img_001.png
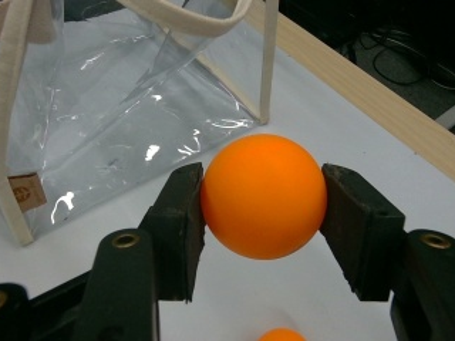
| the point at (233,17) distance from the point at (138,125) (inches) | 8.0 |
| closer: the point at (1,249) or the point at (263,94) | point at (1,249) |
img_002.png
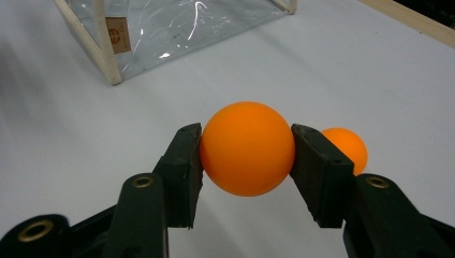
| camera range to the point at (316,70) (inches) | 9.9 |
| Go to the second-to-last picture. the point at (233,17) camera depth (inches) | 5.6 |
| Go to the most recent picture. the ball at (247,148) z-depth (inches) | 2.7 |
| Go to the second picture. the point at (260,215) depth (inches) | 6.5 |
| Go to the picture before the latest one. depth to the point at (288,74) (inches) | 15.3 |
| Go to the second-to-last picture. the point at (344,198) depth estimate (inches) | 3.1 |
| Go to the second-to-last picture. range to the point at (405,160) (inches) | 12.6 |
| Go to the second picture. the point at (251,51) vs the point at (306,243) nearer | point at (306,243) |
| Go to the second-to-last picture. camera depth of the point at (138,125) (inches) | 12.6 |
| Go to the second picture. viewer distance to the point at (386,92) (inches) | 9.3 |
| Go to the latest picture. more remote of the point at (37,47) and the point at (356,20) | point at (356,20) |
